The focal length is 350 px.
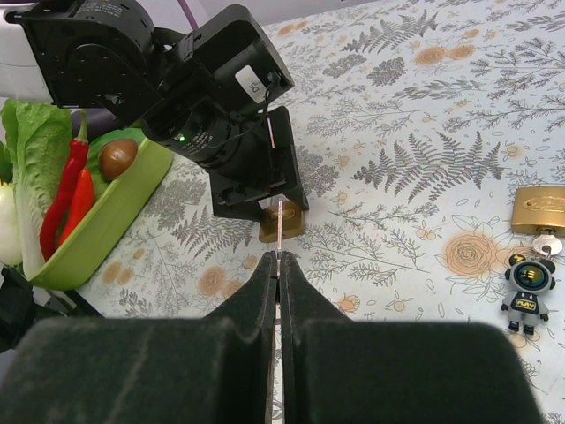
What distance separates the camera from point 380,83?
0.498 metres

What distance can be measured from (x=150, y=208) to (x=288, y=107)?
0.292 meters

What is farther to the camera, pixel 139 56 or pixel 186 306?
pixel 186 306

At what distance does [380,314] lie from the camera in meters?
0.312

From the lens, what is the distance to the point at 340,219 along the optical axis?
39.4cm

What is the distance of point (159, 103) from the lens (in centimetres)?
26.1

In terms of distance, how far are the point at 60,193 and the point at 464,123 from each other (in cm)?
54.8

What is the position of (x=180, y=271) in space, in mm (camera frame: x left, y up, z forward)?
(140, -76, 472)

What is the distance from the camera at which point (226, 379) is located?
38 millimetres

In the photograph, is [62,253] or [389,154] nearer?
[389,154]

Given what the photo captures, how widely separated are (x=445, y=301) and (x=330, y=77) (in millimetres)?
412

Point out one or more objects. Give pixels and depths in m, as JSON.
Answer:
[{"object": "dark robot-shaped charm", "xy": [529, 284], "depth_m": 0.254}, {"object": "small silver key", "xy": [547, 245], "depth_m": 0.275}]

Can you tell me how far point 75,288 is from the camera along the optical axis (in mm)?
562

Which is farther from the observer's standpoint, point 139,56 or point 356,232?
point 356,232

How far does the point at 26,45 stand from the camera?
0.678 ft

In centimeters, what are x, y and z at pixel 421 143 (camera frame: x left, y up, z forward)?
(-16.1, 8.4, 40.1)

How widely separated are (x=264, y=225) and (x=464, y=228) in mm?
219

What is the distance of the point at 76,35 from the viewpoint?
206 millimetres
